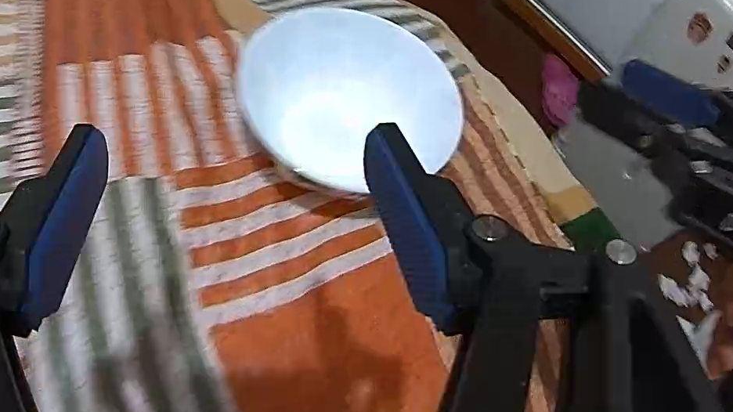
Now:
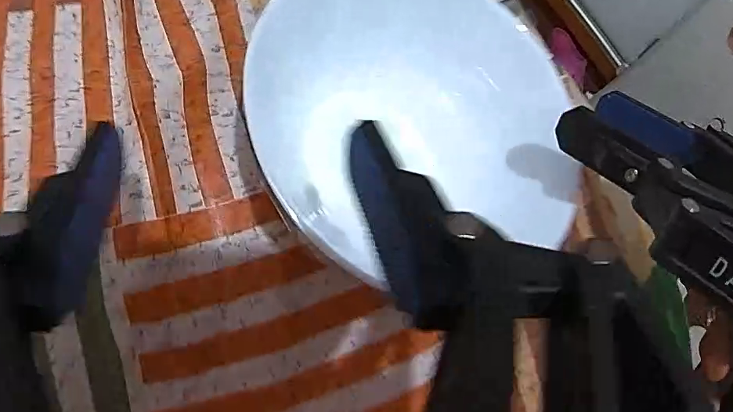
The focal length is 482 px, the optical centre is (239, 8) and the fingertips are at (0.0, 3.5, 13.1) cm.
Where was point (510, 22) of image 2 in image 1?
[420, 45]
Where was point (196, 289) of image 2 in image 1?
[221, 209]
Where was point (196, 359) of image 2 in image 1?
[224, 251]
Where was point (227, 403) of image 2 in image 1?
[246, 280]
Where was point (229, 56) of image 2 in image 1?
[233, 77]
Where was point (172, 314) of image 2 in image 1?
[208, 223]
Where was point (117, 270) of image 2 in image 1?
[175, 196]
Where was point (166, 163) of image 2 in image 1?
[199, 139]
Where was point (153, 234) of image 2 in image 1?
[196, 176]
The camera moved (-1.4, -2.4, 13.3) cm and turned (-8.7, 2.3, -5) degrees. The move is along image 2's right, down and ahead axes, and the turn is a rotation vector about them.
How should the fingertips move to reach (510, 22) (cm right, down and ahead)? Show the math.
Match in image 1: (420, 45)
Lens distortion: too large to triangulate
Depth ≈ 19.5 cm
Right of the camera ≈ 12.3 cm
Down from the camera ≈ 0.6 cm
From the fingertips = (right, down, depth) − fingertips = (12.3, 0.6, 19.5) − (0.0, 3.5, 13.1) = (12.3, -2.9, 6.4) cm
If I closed now, would that point be between the fingertips? no
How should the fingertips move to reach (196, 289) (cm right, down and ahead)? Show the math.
Match in image 1: (221, 209)
Lens distortion: too large to triangulate
Depth ≈ 14.9 cm
Right of the camera ≈ -1.5 cm
Down from the camera ≈ 9.9 cm
From the fingertips = (right, down, depth) − fingertips = (-1.5, 9.9, 14.9) − (0.0, 3.5, 13.1) = (-1.5, 6.4, 1.8) cm
If I closed now, would that point be between the fingertips? no
